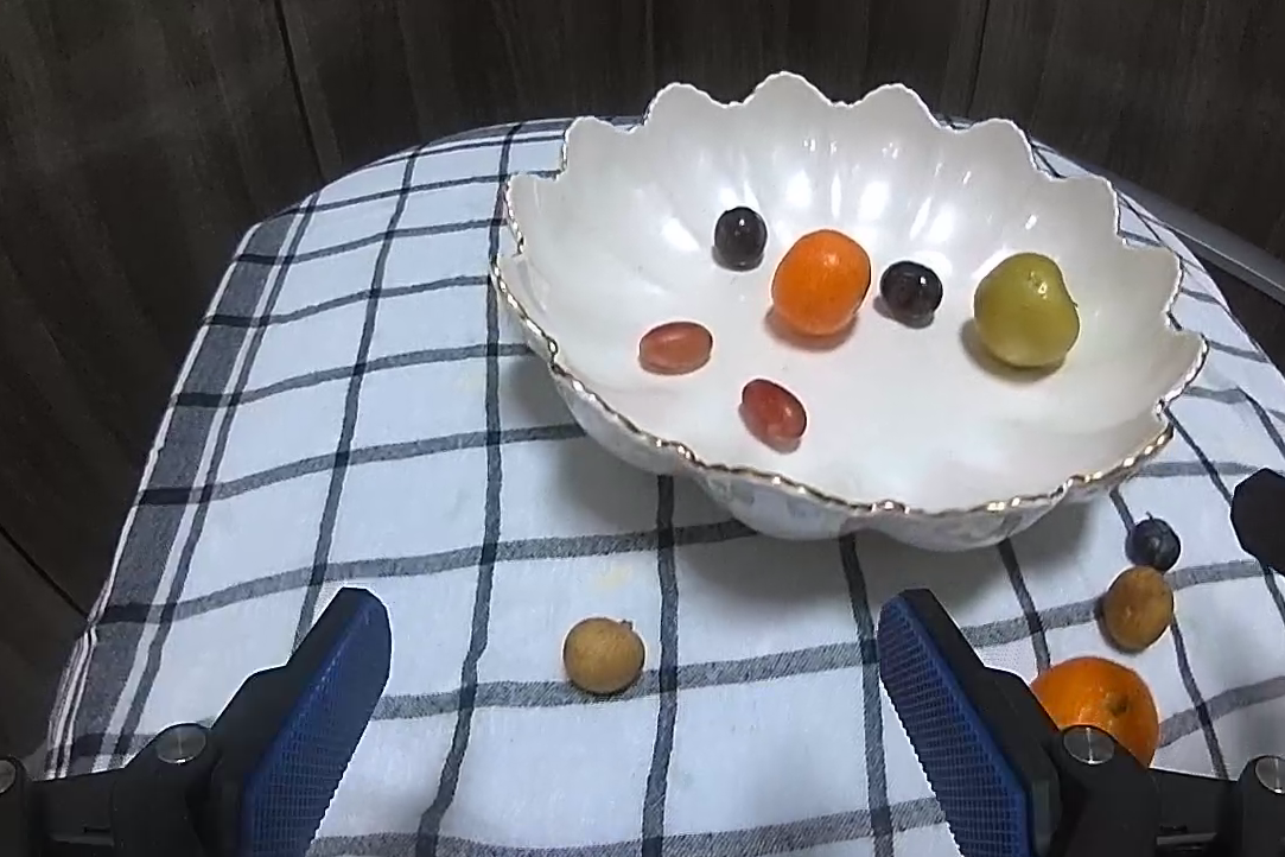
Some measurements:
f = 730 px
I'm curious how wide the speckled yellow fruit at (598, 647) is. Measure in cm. about 2.3 cm
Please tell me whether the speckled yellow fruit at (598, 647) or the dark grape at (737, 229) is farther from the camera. the dark grape
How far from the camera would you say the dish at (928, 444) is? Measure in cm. about 26.1 cm
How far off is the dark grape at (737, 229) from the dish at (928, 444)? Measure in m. about 0.136 m
